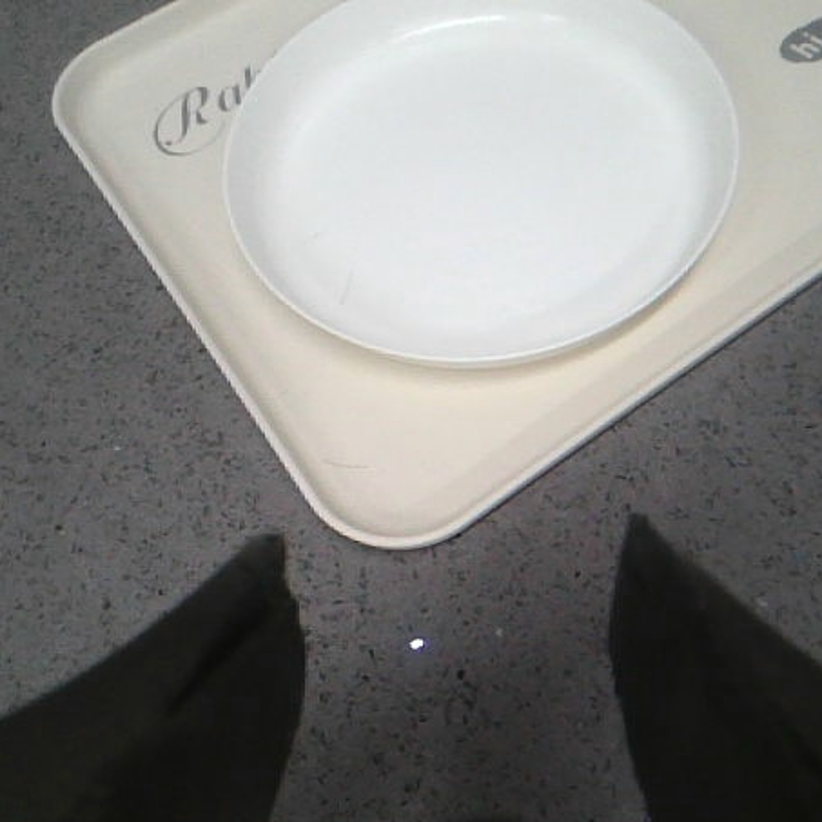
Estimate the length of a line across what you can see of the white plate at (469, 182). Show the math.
True span ≈ 17.8 cm
Edges: (225, 183), (732, 183)
Span in pixels = 732 - 225 = 507 px
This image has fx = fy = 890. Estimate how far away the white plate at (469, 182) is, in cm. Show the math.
Distance from the camera = focal length · true span / span in pixels = 890 · 17.8 / 507 = 31.2 cm
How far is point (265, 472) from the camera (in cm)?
28.9
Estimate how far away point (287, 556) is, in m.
0.27
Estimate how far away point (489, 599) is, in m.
0.26
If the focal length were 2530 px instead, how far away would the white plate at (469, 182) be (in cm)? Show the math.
Distance from the camera = focal length · true span / span in pixels = 2530 · 17.8 / 507 = 88.8 cm
